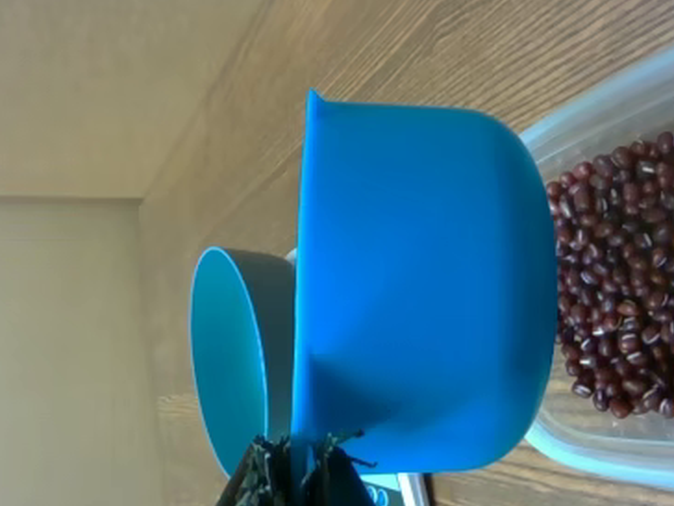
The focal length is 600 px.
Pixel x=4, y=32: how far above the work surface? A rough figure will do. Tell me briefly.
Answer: Pixel x=4, y=32 is 0.23 m above the work surface.
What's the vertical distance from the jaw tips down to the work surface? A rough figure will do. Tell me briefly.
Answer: The fingertips are 0.19 m off the work surface.
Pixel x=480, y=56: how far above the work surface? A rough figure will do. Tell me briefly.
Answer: Relative to the work surface, the height of pixel x=480, y=56 is 0.00 m.
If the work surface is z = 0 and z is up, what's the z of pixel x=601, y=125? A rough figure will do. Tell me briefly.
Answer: Pixel x=601, y=125 is 0.06 m above the work surface.
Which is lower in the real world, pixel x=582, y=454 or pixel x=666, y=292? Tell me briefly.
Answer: The one that's lower is pixel x=666, y=292.
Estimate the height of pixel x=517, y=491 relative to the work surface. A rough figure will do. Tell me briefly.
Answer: Relative to the work surface, the height of pixel x=517, y=491 is 0.00 m.
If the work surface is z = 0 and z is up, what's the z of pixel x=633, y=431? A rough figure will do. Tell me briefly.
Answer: Pixel x=633, y=431 is 0.04 m above the work surface.
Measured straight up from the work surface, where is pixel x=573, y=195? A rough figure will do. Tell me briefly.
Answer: Relative to the work surface, the height of pixel x=573, y=195 is 0.05 m.
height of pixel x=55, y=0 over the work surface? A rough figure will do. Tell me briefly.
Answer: Measured up from the work surface, pixel x=55, y=0 is at 0.18 m.
